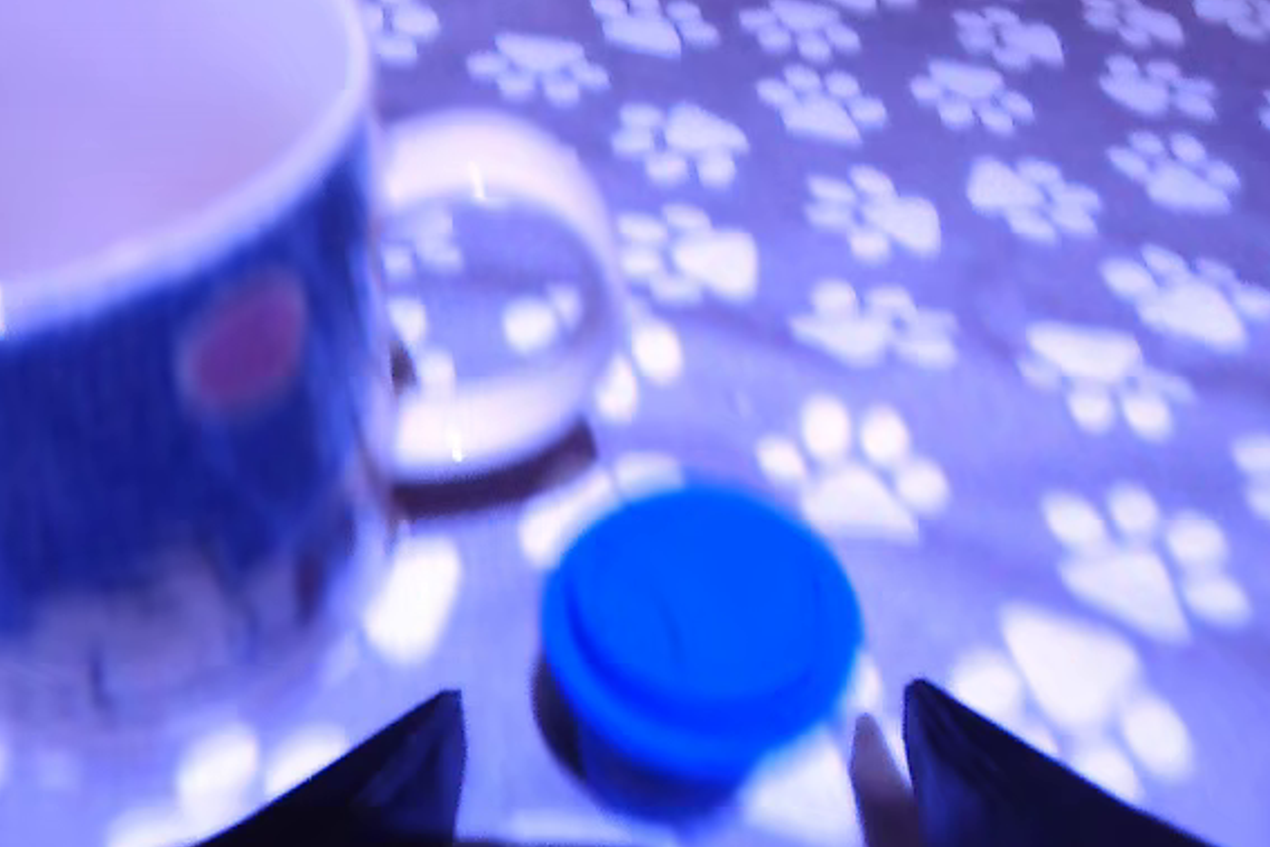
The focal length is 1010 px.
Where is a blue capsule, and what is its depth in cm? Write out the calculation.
Position in the image: (699, 644)
Edges: (559, 688), (852, 588)
Span in the image = √((852 − 559)² + (688 − 588)²) = 310 px
Real span ≈ 3.5 cm
Depth = focal length × real span / span in the image = 1010 × 3.5 / 310 = 11.4 cm
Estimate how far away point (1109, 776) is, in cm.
14.7
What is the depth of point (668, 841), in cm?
13.5
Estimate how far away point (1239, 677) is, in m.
0.160
